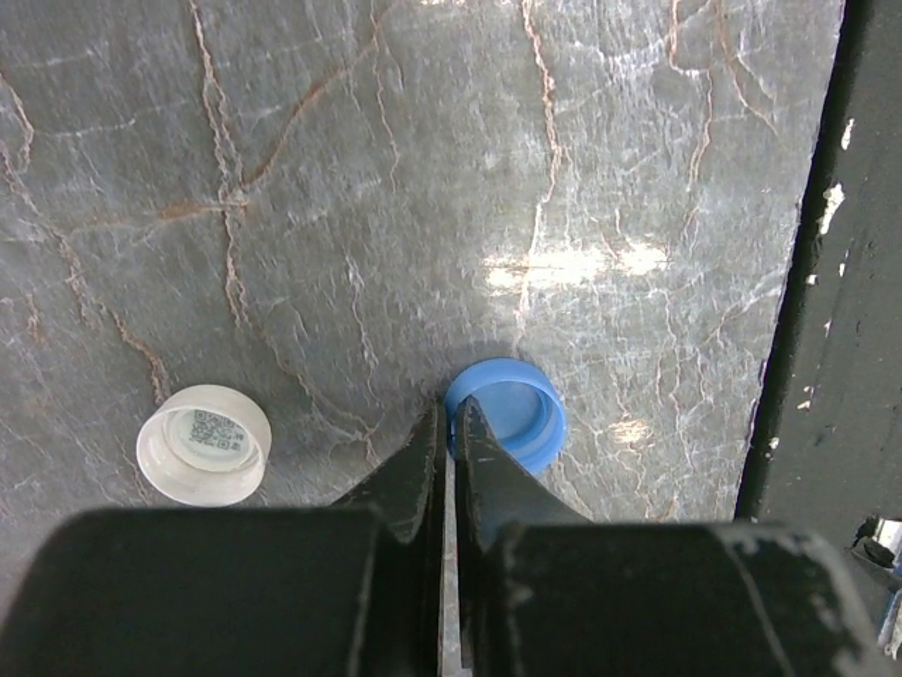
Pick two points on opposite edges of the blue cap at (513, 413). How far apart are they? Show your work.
True size: about 3.3 cm
Endpoints: (444, 400), (565, 424)
Size in the image = sqrt((565 - 444)^2 + (424 - 400)^2) = 123 px
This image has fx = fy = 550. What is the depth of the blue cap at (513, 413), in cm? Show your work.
Depth = focal length * true size / size in the image = 550 * 3.3 / 123 = 14.8 cm
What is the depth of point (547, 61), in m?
0.117
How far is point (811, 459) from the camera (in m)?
0.174
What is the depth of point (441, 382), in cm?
14.8
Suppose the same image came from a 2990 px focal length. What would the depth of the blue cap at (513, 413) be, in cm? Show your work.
Depth = focal length * true size / size in the image = 2990 * 3.3 / 123 = 80.2 cm
